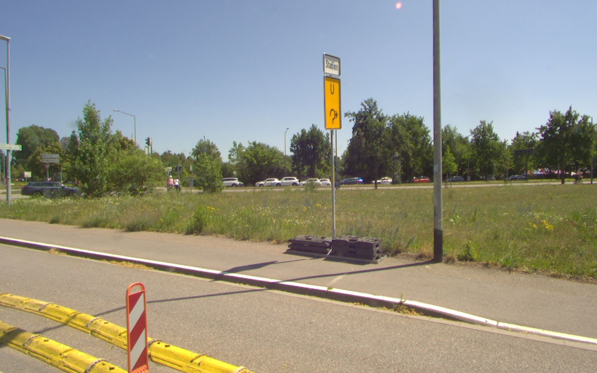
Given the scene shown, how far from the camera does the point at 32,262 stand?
7.58m

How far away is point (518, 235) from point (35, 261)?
9.72m

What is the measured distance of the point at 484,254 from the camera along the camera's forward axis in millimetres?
6501

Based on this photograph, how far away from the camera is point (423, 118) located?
247ft

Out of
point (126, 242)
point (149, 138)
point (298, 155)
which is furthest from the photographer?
point (298, 155)

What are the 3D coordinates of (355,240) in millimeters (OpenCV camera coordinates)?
(1009, 914, 6649)

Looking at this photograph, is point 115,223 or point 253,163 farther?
point 253,163

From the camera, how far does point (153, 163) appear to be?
2754 centimetres

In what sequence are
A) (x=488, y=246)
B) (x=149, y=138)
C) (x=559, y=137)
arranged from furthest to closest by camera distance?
(x=559, y=137) > (x=149, y=138) > (x=488, y=246)

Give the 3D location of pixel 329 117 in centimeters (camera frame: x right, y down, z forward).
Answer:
(58, -121, 689)

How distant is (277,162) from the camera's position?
2687 inches

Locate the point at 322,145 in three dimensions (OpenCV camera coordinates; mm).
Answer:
(4347, -7199, 69728)

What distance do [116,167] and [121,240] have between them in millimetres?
18678

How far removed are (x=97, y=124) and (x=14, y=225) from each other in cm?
1361

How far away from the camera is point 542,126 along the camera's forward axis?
54369 mm

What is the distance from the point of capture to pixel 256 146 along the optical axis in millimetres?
67735

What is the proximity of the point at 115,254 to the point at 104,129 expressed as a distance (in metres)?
20.9

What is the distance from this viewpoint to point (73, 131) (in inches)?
953

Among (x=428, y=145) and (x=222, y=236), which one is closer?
(x=222, y=236)

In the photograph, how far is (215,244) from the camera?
27.7 ft

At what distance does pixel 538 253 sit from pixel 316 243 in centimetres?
393

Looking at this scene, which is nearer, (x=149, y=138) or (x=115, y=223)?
(x=115, y=223)

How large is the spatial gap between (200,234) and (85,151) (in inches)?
740
